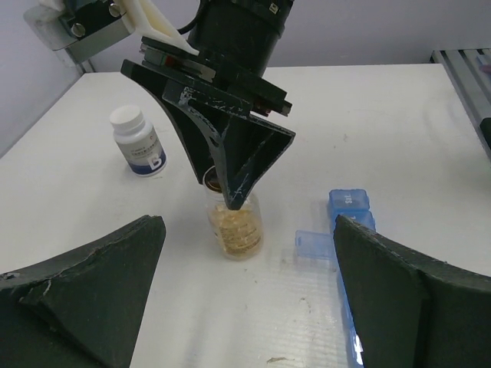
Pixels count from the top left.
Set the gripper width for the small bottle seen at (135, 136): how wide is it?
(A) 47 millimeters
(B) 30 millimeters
(A) 47 millimeters
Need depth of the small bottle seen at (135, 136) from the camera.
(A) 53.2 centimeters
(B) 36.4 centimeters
(B) 36.4 centimeters
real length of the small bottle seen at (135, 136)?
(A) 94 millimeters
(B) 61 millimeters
(A) 94 millimeters
